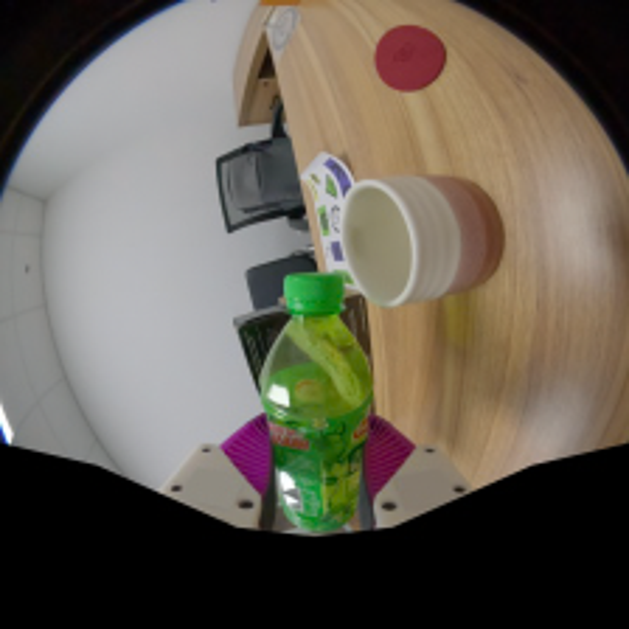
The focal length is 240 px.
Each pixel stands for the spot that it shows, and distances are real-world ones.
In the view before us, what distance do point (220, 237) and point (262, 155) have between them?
0.630 m

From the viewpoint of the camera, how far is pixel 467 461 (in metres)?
0.179

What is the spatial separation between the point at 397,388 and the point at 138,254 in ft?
5.202

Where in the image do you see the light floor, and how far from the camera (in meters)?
(127,254), 1.172 meters

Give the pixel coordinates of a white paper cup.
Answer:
[416,240]

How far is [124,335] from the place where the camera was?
1.246m

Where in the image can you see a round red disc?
[414,54]

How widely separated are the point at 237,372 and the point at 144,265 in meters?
0.934

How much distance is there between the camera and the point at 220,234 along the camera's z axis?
53.73 inches

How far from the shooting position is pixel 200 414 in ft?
4.949

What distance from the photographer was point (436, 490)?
61mm

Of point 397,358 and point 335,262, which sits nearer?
point 397,358

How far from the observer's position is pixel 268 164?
906 millimetres

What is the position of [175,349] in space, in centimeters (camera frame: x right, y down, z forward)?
(-90.7, 23.5, 138.7)

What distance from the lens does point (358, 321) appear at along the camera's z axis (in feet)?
1.046

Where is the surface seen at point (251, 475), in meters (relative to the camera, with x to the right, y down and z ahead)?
(-0.025, 0.062, 0.076)

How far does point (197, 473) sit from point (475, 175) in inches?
8.65

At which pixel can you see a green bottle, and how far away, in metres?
[315, 394], 0.093 metres

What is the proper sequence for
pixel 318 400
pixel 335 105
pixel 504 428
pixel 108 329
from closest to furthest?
pixel 318 400 < pixel 504 428 < pixel 335 105 < pixel 108 329

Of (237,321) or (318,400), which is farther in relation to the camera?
(237,321)

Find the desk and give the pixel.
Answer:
[520,141]

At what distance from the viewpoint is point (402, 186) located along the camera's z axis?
0.102 meters
